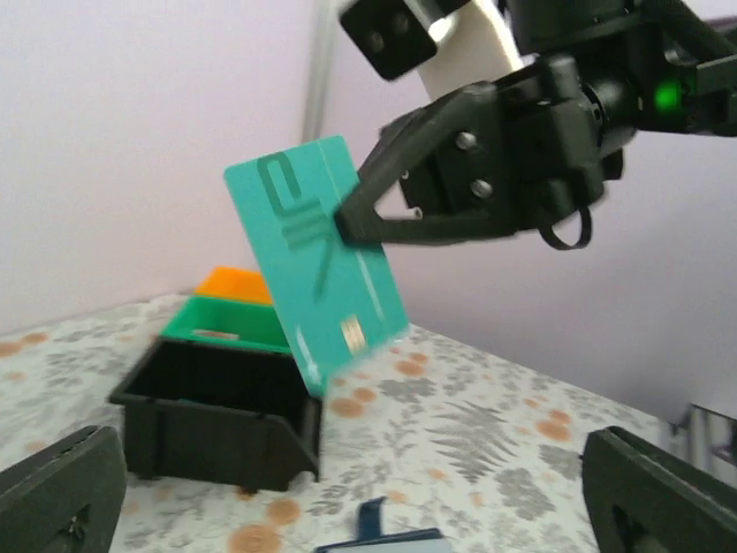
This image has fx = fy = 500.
Please compare point column 45, row 471 and the black bin at column 212, row 409 and say which is nearer to the camera.
point column 45, row 471
Say the depth of point column 276, row 354.
50.6 centimetres
Find the real distance, not the image one, between the black bin at column 212, row 409 and point column 685, row 346.
65.7 centimetres
What's the depth of point column 514, row 467 in this frame?
52.7 centimetres
